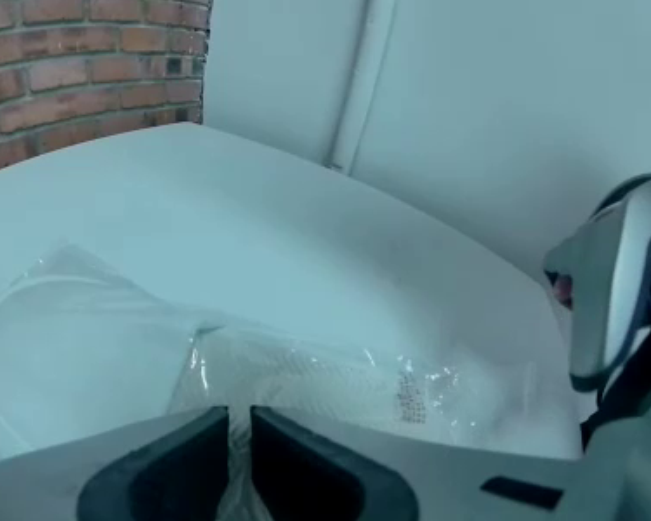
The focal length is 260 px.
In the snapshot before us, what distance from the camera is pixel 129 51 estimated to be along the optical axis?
1.148 feet

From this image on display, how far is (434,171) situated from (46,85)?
707mm

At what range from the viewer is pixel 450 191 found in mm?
503

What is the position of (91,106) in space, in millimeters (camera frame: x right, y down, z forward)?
(-414, -316, 333)

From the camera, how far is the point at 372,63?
0.43m

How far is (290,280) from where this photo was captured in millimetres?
204

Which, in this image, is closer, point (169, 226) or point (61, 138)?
point (169, 226)

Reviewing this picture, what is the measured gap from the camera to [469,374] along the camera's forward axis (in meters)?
0.19

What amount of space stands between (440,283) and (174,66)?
671 millimetres

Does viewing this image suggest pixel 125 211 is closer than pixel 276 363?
No

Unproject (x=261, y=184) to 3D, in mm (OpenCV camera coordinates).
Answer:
(-80, -101, 334)

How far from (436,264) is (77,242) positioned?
1.187 ft

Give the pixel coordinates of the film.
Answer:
(236, 448)

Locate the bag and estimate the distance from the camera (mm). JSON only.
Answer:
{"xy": [78, 341], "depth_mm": 99}

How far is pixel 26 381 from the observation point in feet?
0.22

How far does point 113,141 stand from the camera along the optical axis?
349 millimetres

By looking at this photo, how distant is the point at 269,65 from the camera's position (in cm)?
50.0

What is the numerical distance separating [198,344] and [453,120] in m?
0.52
